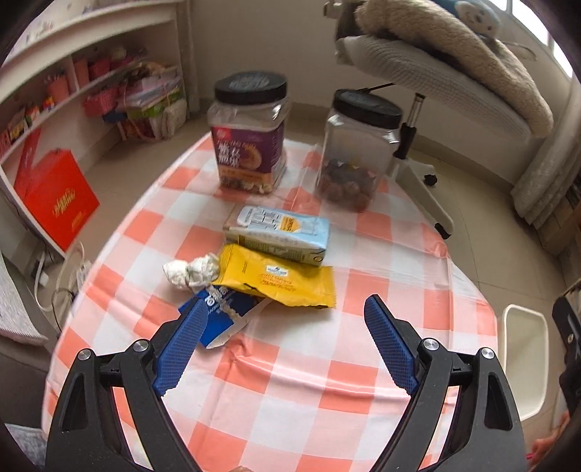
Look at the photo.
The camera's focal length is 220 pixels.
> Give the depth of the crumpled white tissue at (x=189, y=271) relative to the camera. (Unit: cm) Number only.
22.4
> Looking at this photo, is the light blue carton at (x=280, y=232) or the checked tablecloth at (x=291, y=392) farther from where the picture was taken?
light blue carton
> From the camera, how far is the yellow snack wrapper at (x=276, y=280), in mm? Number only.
230
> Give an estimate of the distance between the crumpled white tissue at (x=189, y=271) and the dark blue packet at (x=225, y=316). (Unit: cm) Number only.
6.3
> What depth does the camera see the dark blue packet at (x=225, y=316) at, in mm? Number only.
207
